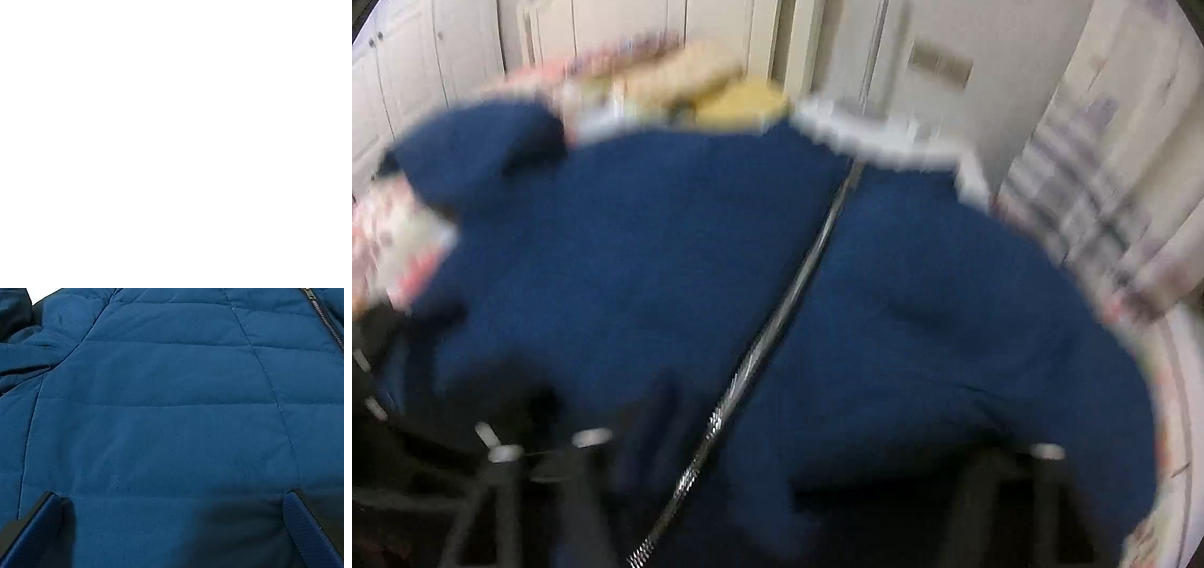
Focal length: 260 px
In this image, the depth of the spot at (174, 483) is roughly 11 cm.
In this image, the depth of the spot at (288, 377) is roughly 15 cm.
In this image, the depth of the spot at (98, 539) is roughly 10 cm.
In this image, the depth of the spot at (283, 401) is roughly 14 cm.
In this image, the depth of the spot at (16, 295) is roughly 18 cm.
In this image, the depth of the spot at (4, 546) is roughly 7 cm.
Seen from the camera, the spot at (271, 459) lies at a depth of 12 cm.
Straight-line distance, the spot at (288, 377) to the spot at (174, 483): 10 cm.
